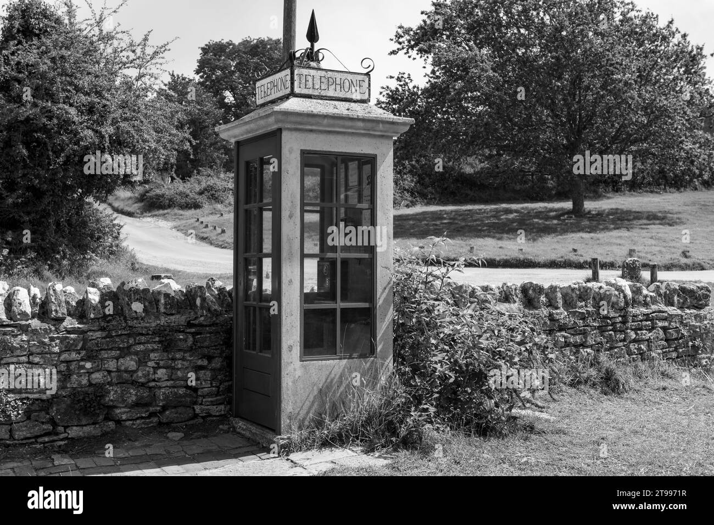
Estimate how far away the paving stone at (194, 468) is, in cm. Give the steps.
Endpoints: (182, 473), (206, 468)
Actual size ≈ 19.5 cm
Size in pixels = √((206 − 182)² + (473 − 468)²) = 25 px
Focal length ≈ 670 px
Distance from the camera = focal length × actual size / size in pixels = 670 × 19.5 / 25 = 522.6 cm
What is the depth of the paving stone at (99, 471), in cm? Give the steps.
Endpoints: (81, 472), (121, 472)
Actual size ≈ 31.4 cm
Size in pixels = 121 − 81 = 40 px
Distance from the camera = focal length × actual size / size in pixels = 670 × 31.4 / 40 = 526.0 cm
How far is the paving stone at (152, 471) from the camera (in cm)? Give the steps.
Endpoints: (142, 473), (165, 472)
Actual size ≈ 18.5 cm
Size in pixels = √((165 − 142)² + (473 − 472)²) = 23 px
Distance from the camera = focal length × actual size / size in pixels = 670 × 18.5 / 23 = 538.9 cm
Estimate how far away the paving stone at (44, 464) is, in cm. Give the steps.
Endpoints: (32, 465), (52, 460)
Actual size ≈ 17.0 cm
Size in pixels = √((52 − 32)² + (465 − 460)²) = 21 px
Distance from the camera = focal length × actual size / size in pixels = 670 × 17.0 / 21 = 542.4 cm
